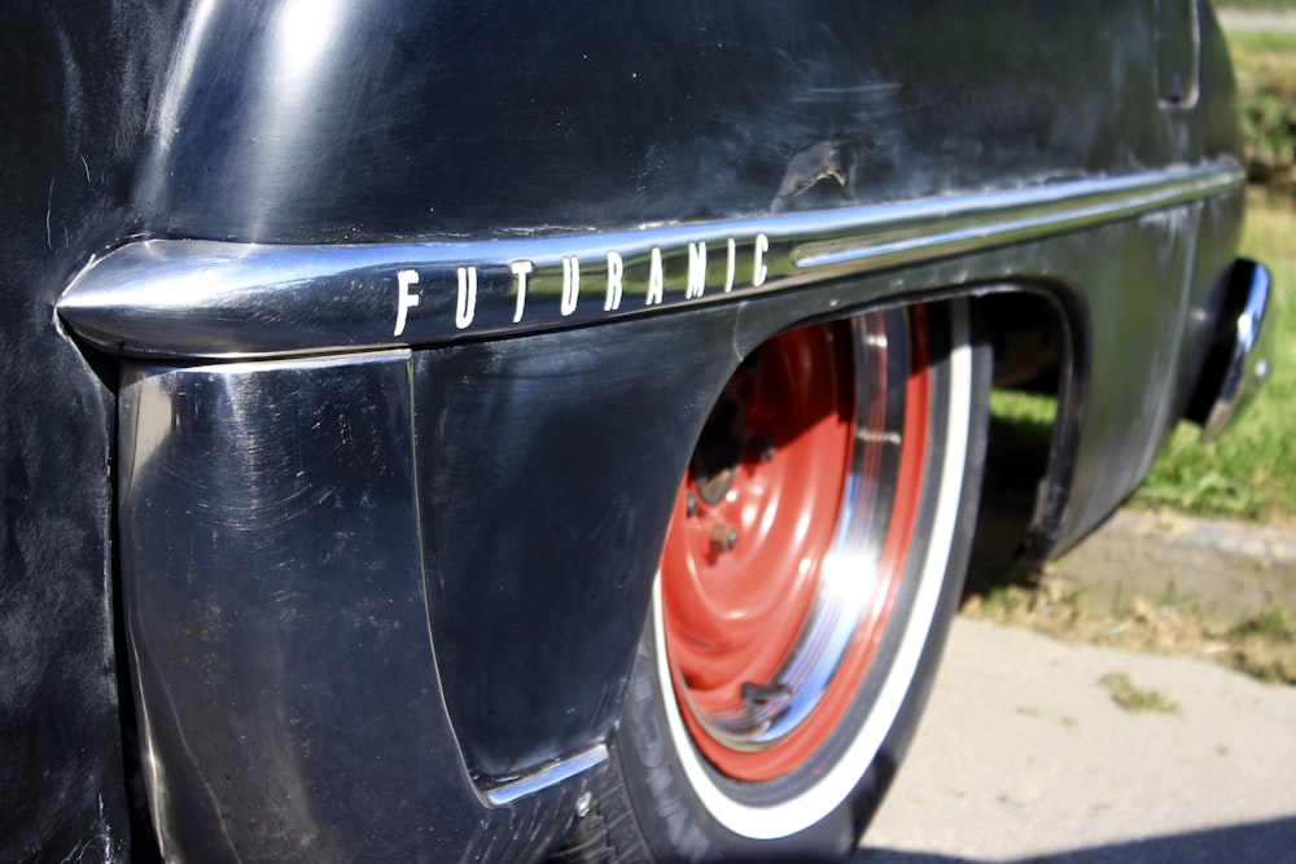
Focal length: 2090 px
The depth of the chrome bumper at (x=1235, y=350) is 109 in.
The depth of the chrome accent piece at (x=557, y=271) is 71 in.
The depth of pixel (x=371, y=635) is 69 in.
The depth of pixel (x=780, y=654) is 100 in.
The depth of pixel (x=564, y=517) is 73 in.
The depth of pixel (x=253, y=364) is 67 in.
